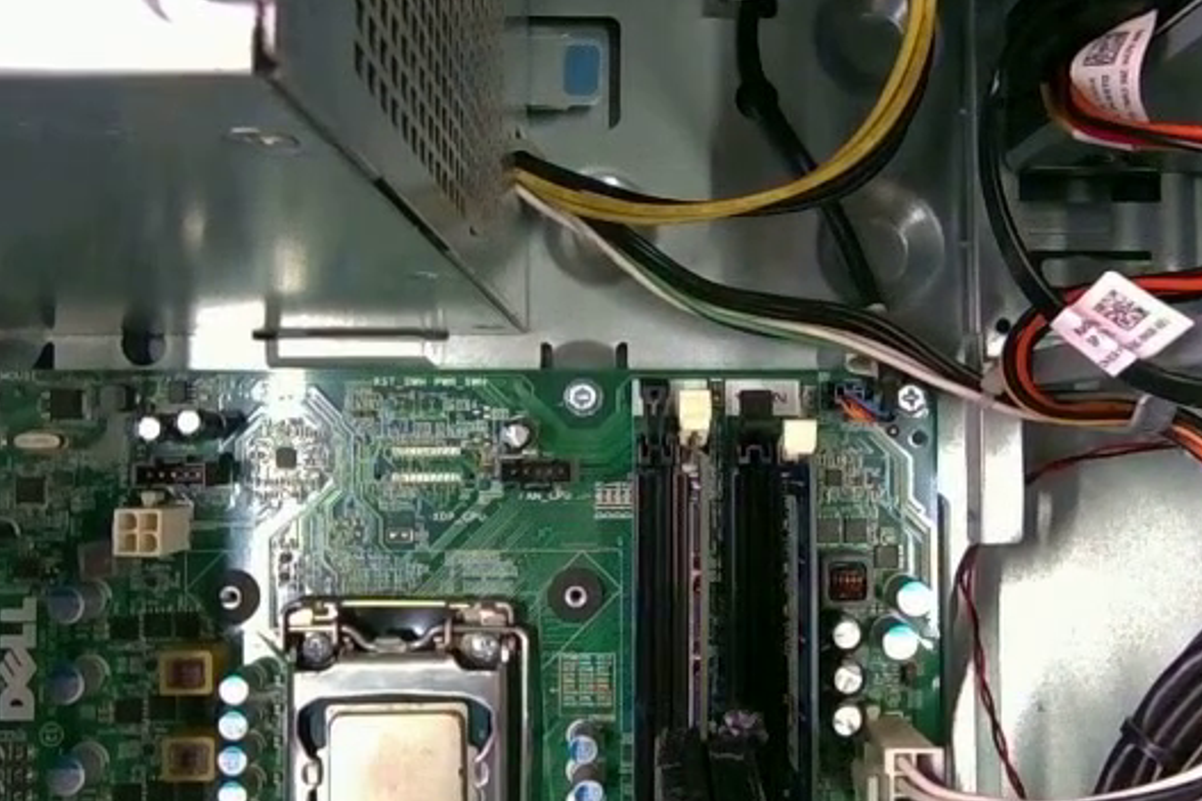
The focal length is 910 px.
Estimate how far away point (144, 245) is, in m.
0.11
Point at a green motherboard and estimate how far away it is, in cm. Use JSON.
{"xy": [183, 564], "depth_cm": 19.7}
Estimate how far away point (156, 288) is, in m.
0.15
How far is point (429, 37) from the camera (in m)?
0.11
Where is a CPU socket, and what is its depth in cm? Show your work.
Pixel: (411, 690)
Edges: (290, 753), (530, 753)
Size in pixels = 530 - 290 = 240 px
Actual size ~ 5.0 cm
Depth = focal length * actual size / size in pixels = 910 * 5.0 / 240 = 19.0 cm
